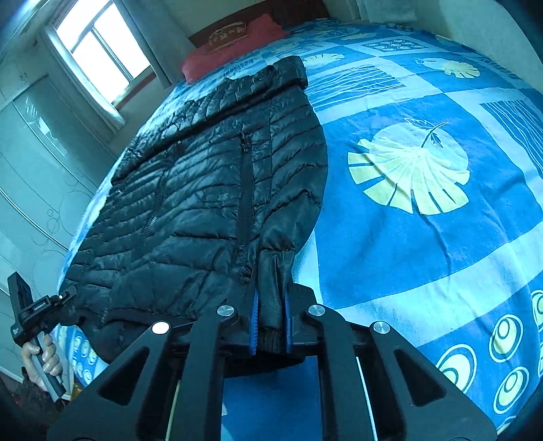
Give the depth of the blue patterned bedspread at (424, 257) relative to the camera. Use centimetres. 12.2 cm
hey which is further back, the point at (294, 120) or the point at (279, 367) The point at (294, 120)
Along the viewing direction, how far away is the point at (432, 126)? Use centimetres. 17.8 cm
